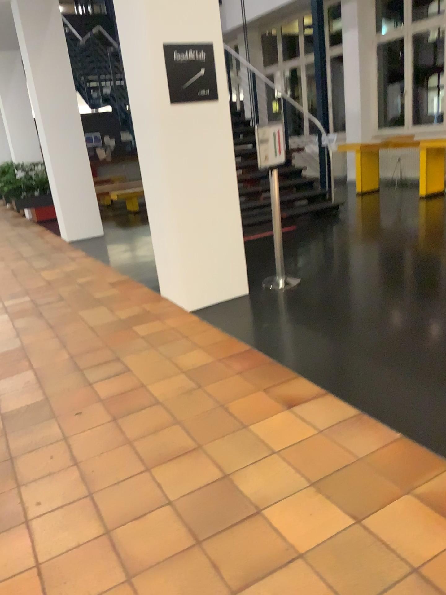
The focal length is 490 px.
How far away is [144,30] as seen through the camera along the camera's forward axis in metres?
3.47

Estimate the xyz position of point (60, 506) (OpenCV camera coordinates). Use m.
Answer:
(-0.65, 0.86, 1.96)

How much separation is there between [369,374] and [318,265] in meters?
1.76

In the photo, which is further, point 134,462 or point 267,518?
point 134,462

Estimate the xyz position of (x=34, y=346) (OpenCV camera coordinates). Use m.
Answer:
(-1.38, 0.41, 3.62)

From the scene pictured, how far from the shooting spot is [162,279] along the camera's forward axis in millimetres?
4309

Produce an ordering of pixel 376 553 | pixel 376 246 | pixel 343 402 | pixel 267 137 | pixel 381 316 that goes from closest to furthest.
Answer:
pixel 376 553
pixel 343 402
pixel 381 316
pixel 267 137
pixel 376 246

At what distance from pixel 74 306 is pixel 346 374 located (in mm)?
2626

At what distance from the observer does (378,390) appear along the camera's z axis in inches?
99.0

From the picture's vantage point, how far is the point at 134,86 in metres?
3.68

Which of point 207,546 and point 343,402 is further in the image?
point 343,402

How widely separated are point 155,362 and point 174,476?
114 centimetres

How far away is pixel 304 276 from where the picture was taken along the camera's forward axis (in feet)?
13.4

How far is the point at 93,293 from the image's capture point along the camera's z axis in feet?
15.4

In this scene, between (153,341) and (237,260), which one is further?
(237,260)

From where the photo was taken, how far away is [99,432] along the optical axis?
2.45 m

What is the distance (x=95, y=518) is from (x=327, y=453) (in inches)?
38.4

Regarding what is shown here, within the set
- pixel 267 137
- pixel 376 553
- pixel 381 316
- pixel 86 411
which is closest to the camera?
pixel 376 553

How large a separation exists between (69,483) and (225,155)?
264cm

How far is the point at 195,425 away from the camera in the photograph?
2.42 meters

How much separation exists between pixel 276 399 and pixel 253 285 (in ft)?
5.47

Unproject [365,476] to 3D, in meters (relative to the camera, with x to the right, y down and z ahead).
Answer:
(0.56, 0.73, 1.92)

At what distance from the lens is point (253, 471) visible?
6.70ft
